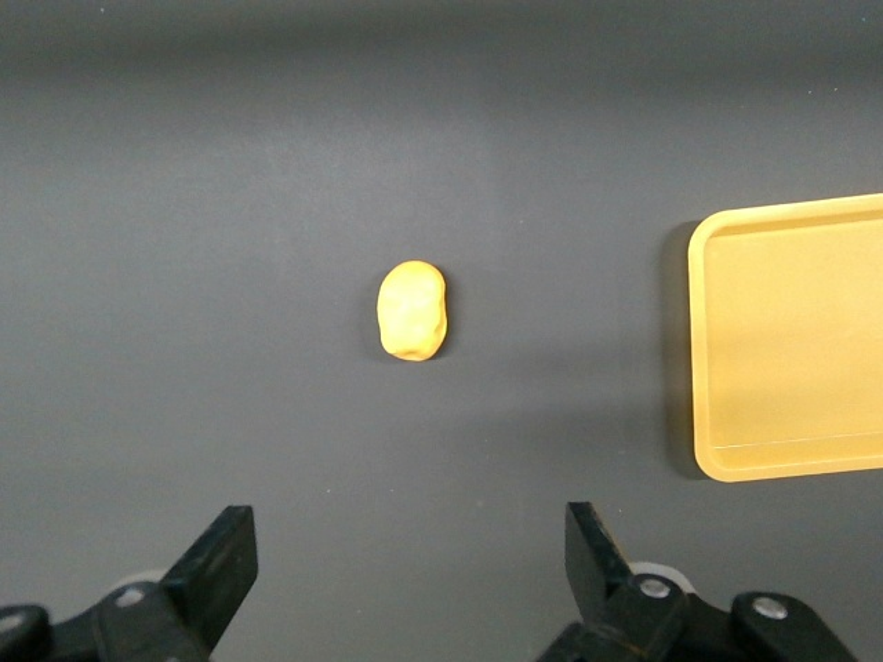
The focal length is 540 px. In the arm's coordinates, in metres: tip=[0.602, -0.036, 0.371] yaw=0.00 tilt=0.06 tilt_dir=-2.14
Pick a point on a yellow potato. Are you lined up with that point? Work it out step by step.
Yellow potato: at (411, 316)
Going straight down, the gripper lands at: (447, 348)
Offset right in the image ~ -0.030 m
Offset up in the image ~ 0.038 m
Image right, in the arm's axes = (cos(yaw), sin(yaw)) = (cos(0.00), sin(0.00)) = (1.000, 0.000)
Image up, in the arm's axes = (-sin(yaw), cos(yaw)) = (0.000, 1.000)
Move = offset right * image right + offset up * image up = -0.030 * (1.000, 0.000) + 0.038 * (0.000, 1.000) = (-0.030, 0.038) m
Target = tip + move = (0.602, -0.036) + (-0.030, 0.038) = (0.572, 0.002) m
Length of the move = sqrt((-0.030)**2 + 0.038**2) = 0.048 m
Lined up (within 0.02 m)? 0.048 >= 0.02, so no
